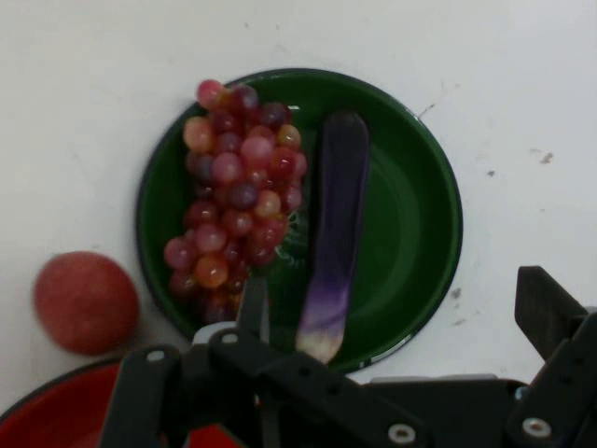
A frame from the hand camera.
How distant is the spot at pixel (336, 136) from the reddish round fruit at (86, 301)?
201 mm

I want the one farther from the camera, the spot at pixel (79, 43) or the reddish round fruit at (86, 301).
The spot at pixel (79, 43)

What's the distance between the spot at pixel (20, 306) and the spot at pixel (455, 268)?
293 mm

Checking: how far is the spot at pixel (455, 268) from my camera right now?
379 mm

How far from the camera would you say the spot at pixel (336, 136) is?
409 mm

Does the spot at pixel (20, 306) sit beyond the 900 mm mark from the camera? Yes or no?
No

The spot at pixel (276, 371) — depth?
114 mm

